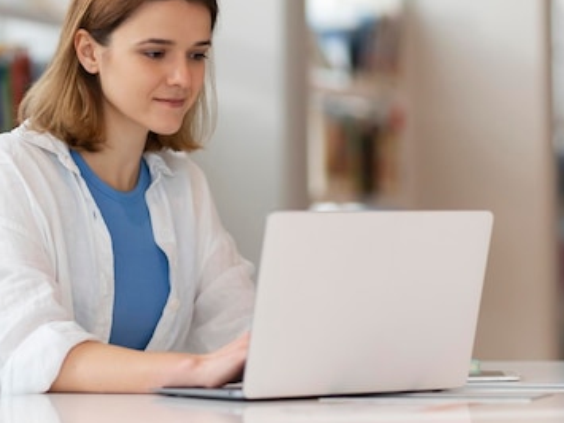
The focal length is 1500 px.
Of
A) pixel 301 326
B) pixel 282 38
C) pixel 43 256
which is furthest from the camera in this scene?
pixel 282 38

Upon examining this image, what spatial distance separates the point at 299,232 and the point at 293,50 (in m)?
2.31

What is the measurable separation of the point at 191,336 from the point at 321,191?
107 inches

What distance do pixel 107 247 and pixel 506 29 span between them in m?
3.58

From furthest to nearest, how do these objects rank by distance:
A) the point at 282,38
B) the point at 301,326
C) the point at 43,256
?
the point at 282,38
the point at 43,256
the point at 301,326

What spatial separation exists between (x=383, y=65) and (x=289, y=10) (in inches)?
70.1

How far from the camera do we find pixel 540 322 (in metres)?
5.67

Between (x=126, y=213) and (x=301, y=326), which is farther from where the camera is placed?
(x=126, y=213)

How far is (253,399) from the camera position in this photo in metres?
1.57

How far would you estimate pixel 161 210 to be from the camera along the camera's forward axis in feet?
7.57

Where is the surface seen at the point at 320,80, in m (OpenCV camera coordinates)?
(0.13, -0.44, 5.09)

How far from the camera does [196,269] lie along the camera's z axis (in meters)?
2.37

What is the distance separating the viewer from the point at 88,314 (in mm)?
2177

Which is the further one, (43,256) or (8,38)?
(8,38)

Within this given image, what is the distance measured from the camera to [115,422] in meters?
1.36

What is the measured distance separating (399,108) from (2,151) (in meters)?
3.63

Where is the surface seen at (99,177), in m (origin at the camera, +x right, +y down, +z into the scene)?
(-0.28, -0.05, 2.28)

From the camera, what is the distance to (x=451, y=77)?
563cm

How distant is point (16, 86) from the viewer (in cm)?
376

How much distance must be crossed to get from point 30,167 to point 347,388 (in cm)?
72

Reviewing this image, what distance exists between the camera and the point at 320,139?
504cm

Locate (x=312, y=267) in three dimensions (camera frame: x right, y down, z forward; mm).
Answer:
(30, 57, 1513)

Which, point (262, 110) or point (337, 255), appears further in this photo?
point (262, 110)
